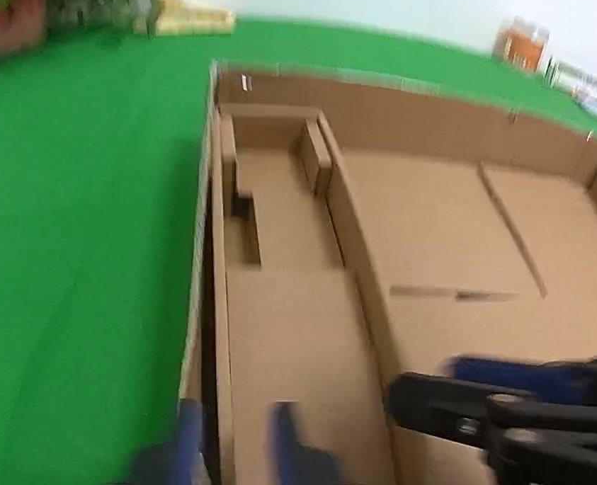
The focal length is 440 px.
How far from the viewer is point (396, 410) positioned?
0.150 m

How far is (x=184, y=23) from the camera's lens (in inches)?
24.16

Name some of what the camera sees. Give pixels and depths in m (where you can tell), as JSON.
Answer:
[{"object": "orange container", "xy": [522, 45], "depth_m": 0.714}, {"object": "big cardboard box", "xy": [543, 148]}, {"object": "narrow cardboard tray", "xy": [295, 346], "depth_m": 0.227}]

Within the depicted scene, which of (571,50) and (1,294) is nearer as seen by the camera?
(1,294)

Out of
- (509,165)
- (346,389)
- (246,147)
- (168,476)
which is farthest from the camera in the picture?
(509,165)

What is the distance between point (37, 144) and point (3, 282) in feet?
0.585

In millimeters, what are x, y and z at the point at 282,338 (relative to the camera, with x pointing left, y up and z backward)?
(8, -51, -229)

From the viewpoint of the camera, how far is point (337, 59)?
576 millimetres

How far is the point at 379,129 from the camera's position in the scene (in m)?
0.381

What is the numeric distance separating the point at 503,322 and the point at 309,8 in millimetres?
624

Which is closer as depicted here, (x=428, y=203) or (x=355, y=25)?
(x=428, y=203)

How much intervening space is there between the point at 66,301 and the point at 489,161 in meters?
0.385

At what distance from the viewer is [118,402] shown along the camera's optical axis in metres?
0.195

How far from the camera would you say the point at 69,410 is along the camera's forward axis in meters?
0.186

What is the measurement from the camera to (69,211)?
29.2 cm

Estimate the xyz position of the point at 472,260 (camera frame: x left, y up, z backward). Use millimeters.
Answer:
(-133, -11, -316)

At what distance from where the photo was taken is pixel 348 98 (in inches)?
13.97

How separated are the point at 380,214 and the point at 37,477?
0.284 meters
